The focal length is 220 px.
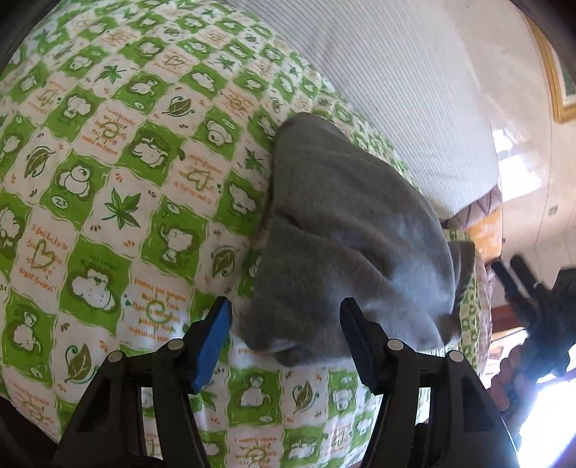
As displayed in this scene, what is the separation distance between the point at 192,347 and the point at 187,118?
0.15 m

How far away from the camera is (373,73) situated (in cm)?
32.3

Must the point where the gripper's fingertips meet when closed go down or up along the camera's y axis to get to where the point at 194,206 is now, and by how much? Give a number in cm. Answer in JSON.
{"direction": "up", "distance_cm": 5.8}

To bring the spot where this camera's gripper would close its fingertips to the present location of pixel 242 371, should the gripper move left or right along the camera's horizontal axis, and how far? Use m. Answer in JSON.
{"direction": "left", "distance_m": 0.027}

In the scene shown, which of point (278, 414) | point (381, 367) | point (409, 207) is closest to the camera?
point (381, 367)

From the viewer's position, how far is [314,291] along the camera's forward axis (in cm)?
12.0

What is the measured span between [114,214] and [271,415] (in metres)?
0.16

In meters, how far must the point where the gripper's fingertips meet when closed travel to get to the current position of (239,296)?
0.04

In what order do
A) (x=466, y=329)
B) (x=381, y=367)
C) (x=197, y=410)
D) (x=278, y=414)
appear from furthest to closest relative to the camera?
1. (x=466, y=329)
2. (x=278, y=414)
3. (x=197, y=410)
4. (x=381, y=367)

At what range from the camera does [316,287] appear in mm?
120

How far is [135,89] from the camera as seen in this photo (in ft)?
0.35

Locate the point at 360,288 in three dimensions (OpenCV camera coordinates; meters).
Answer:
(0.045, 0.028, 0.126)

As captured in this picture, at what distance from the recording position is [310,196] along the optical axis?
140 mm

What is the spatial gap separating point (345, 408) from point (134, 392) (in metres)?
0.16

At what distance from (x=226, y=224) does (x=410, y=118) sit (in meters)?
0.50

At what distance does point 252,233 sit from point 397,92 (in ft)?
1.48

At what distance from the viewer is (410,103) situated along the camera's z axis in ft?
1.20

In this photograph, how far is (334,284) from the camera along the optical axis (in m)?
0.12

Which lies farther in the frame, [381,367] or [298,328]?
[298,328]

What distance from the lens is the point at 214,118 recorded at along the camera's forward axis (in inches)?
5.93

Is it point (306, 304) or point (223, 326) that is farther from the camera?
point (306, 304)

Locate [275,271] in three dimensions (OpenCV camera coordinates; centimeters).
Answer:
(-0.6, 1.7, 12.9)

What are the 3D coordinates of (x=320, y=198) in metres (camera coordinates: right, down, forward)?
(0.023, -0.028, 0.139)

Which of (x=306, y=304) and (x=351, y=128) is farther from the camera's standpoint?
(x=351, y=128)

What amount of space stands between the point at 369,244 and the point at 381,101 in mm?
422

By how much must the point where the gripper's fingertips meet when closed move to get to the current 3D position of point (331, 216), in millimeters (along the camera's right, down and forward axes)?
(29, -51, 2)

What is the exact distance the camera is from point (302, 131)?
0.17 meters
